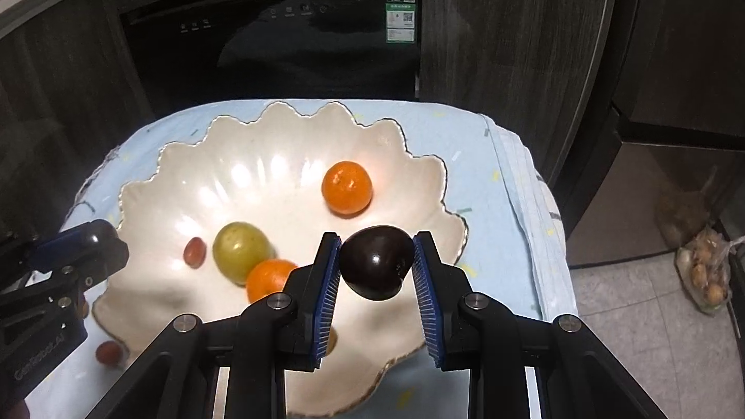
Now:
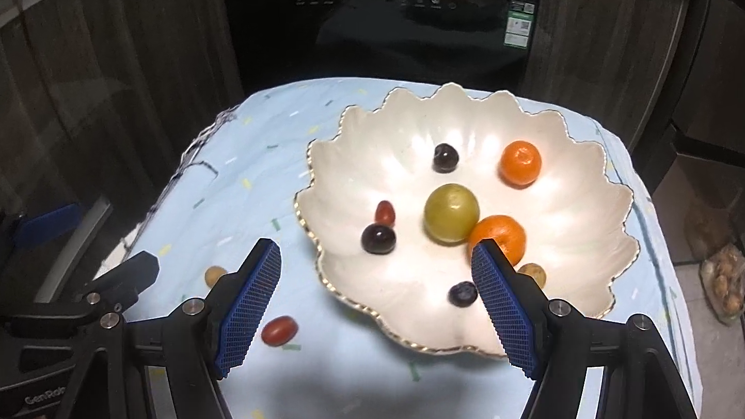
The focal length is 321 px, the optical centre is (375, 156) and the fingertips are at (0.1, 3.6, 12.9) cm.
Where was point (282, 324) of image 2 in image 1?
[109, 347]
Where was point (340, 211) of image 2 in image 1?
[149, 249]
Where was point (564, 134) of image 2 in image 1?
[401, 148]
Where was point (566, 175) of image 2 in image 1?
[404, 198]
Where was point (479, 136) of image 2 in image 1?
[310, 157]
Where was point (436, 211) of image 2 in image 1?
[216, 252]
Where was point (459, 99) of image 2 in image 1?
[285, 119]
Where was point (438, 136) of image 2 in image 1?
[264, 162]
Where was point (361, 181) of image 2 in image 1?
[174, 218]
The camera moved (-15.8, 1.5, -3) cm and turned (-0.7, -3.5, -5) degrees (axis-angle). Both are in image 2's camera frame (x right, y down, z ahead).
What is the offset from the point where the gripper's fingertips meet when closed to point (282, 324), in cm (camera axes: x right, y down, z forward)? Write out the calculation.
In image 1: (109, 347)
Lens distortion: too large to triangulate
Depth: about 20.0 cm
Right of the camera: about -6.7 cm
Down from the camera: about 12.0 cm
Offset = (right, down, depth) - fingertips = (-6.7, 12.0, 20.0) - (0.1, 3.6, 12.9) = (-6.8, 8.4, 7.1) cm
Is that point where the fingertips would close? no
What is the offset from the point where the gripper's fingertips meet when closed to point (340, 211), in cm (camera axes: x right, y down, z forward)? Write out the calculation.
In image 1: (149, 249)
Lens distortion: too large to triangulate
Depth: about 26.3 cm
Right of the camera = (x - centre x) * depth / focal length = (340 - 375) * 26.3 / 321 = -2.9 cm
Down from the camera = (y - centre y) * depth / focal length = (211 - 156) * 26.3 / 321 = 4.5 cm
Offset = (right, down, depth) - fingertips = (-2.9, 4.5, 26.3) - (0.1, 3.6, 12.9) = (-3.0, 0.9, 13.4) cm
Is that point where the fingertips would close? no
